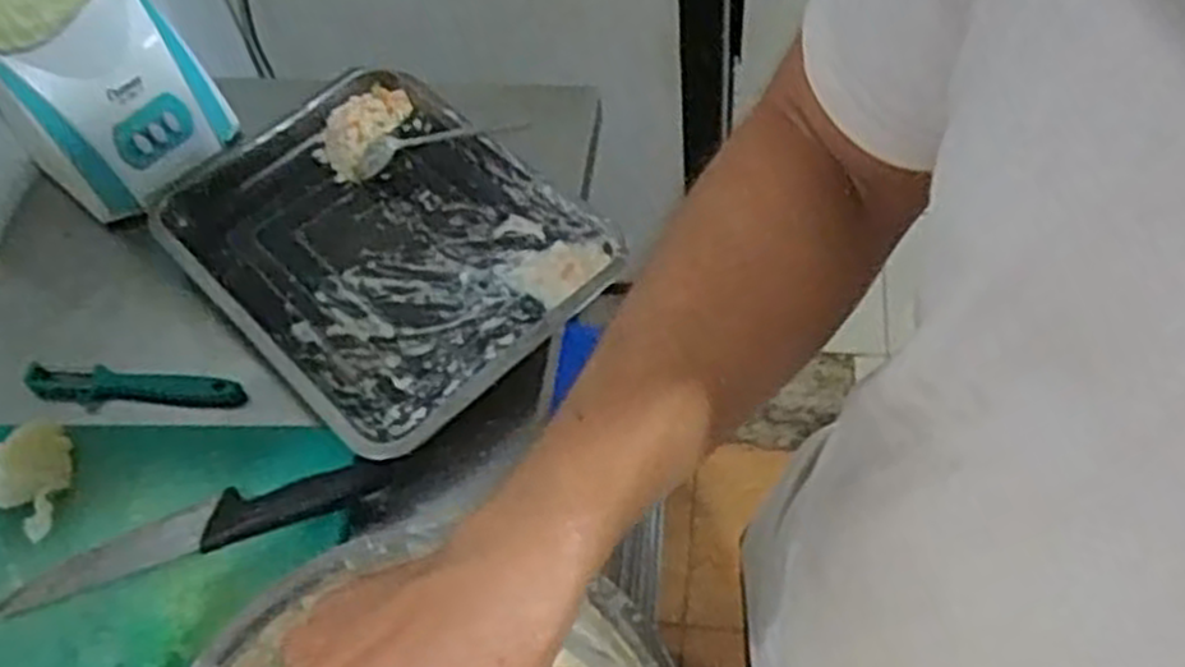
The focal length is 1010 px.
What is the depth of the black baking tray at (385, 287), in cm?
80.9
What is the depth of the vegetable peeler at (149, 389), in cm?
76.4
